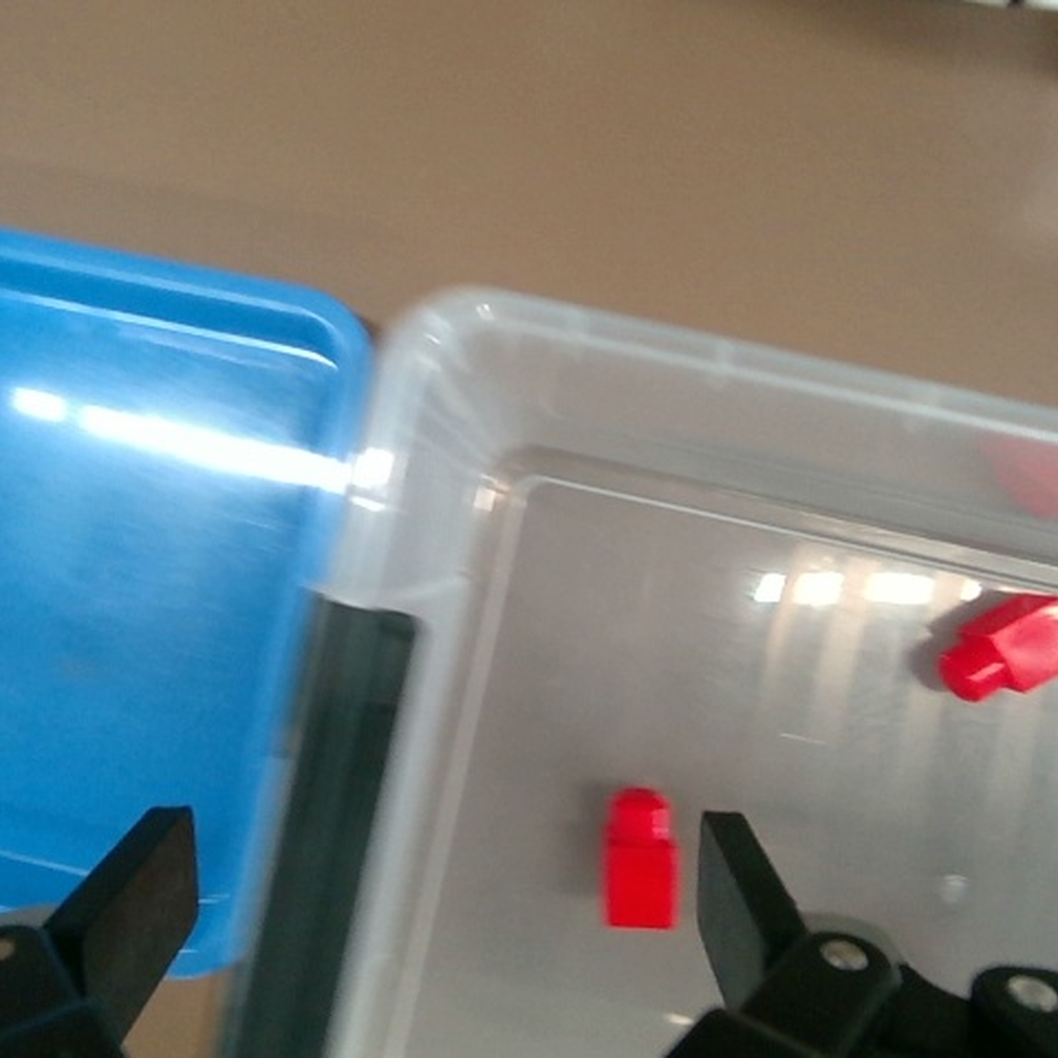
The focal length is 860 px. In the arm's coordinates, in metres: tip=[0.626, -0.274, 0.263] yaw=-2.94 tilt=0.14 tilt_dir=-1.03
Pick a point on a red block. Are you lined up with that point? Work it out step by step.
Red block: at (638, 880)
Where the gripper would land: (506, 687)
Gap right in the picture ≈ 0.060 m
Gap up in the picture ≈ -0.083 m
Picture right, in the arm's axes = (cos(yaw), sin(yaw)) = (cos(-2.94), sin(-2.94)) = (-0.980, -0.200)
Picture up, in the arm's axes = (-sin(yaw), cos(yaw)) = (0.200, -0.980)
Move = gap right * picture right + gap up * picture up = 0.060 * (-0.980, -0.200) + (-0.083) * (0.200, -0.980) = (-0.075, 0.069) m
Target = tip + move = (0.626, -0.274) + (-0.075, 0.069) = (0.551, -0.205) m
Distance to move = sqrt((-0.075)^2 + 0.069^2) = 0.102 m
Lined up (within 0.02 m)? 0.102 >= 0.02, so no
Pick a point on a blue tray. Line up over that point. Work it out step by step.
Blue tray: at (69, 505)
Where the gripper would land: (506, 687)
Gap right in the picture ≈ -0.223 m
Gap up in the picture ≈ 0.094 m
Picture right, in the arm's axes = (cos(yaw), sin(yaw)) = (cos(-2.94), sin(-2.94)) = (-0.980, -0.200)
Picture up, in the arm's axes = (-sin(yaw), cos(yaw)) = (0.200, -0.980)
Move = gap right * picture right + gap up * picture up = -0.223 * (-0.980, -0.200) + 0.094 * (0.200, -0.980) = (0.237, -0.048) m
Target = tip + move = (0.626, -0.274) + (0.237, -0.048) = (0.863, -0.322) m
Distance to move = sqrt(0.237^2 + (-0.048)^2) = 0.242 m
Lined up to begin with (within 0.02 m)? 0.242 >= 0.02, so no
